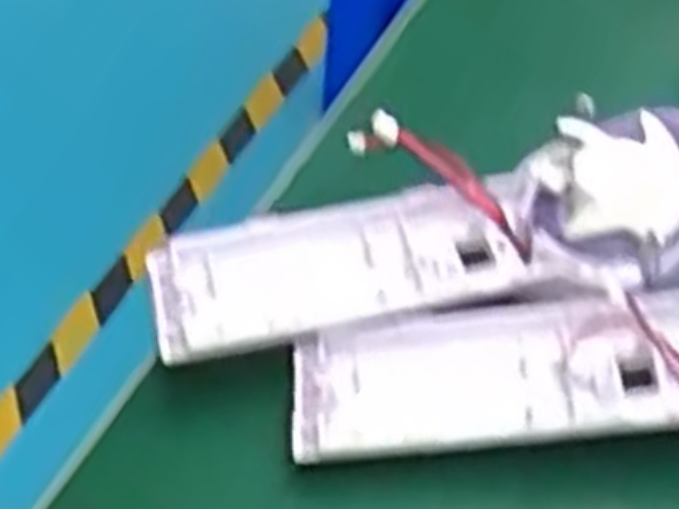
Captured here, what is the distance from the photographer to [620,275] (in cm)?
36.7

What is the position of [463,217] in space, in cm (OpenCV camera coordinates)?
(3.9, -1.2, 38.9)

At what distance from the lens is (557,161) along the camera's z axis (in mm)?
392

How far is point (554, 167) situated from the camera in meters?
0.389

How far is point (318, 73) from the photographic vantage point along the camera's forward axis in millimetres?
1529

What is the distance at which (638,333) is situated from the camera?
1.147 ft

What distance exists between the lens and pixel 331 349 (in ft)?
1.206

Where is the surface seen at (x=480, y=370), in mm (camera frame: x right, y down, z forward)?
(43, 35, 369)

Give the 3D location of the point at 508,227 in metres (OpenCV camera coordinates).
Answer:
(0.053, -0.008, 0.387)

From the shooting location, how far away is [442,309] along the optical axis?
36.4 centimetres

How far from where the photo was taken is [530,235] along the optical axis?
0.379 m

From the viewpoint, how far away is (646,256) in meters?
0.361
